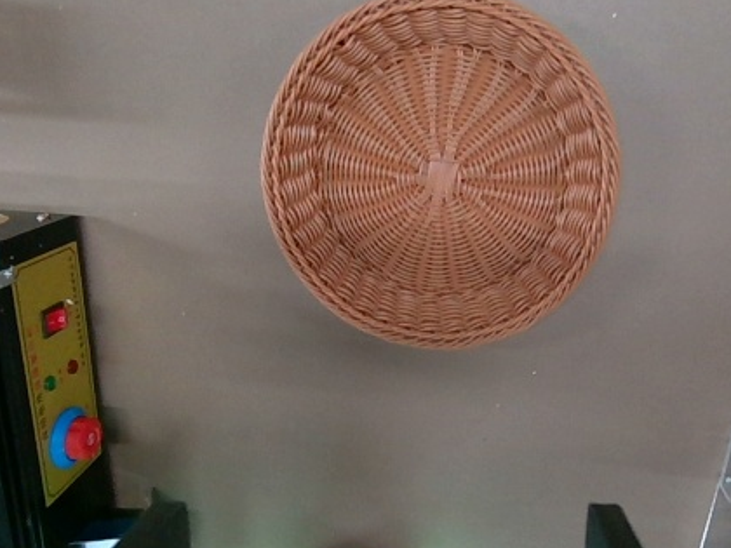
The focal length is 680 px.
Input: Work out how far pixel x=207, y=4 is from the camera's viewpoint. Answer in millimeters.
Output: 604
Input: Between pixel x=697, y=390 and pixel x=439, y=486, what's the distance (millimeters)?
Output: 280
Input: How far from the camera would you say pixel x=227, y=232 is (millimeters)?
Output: 660
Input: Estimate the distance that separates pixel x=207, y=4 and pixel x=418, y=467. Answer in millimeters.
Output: 482
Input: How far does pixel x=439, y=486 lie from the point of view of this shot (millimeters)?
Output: 702
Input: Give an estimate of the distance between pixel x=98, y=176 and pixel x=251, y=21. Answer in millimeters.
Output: 207
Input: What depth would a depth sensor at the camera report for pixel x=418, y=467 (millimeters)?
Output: 699
